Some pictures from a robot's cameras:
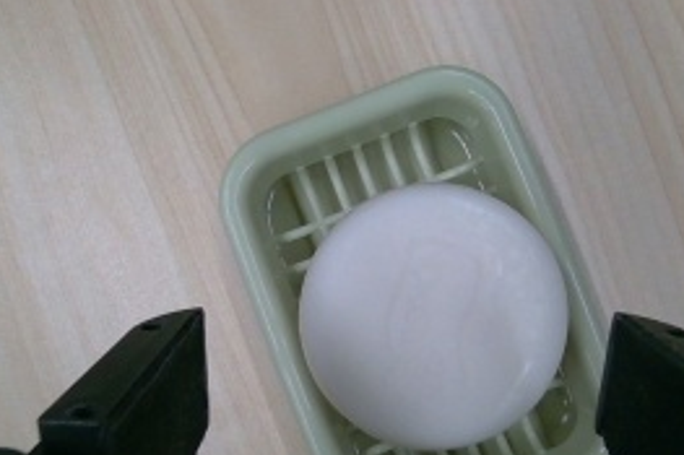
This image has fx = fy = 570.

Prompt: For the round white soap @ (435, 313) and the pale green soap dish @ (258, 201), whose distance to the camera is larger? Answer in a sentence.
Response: Of the round white soap @ (435, 313) and the pale green soap dish @ (258, 201), the more remote from the camera is the pale green soap dish.

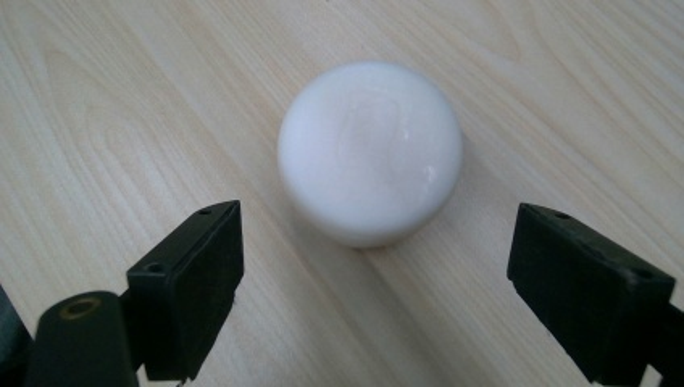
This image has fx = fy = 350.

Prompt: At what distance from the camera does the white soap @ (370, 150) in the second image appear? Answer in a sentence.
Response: The camera is separated from the white soap @ (370, 150) in the second image by 11.8 centimetres.

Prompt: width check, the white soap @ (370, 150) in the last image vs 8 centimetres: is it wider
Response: no

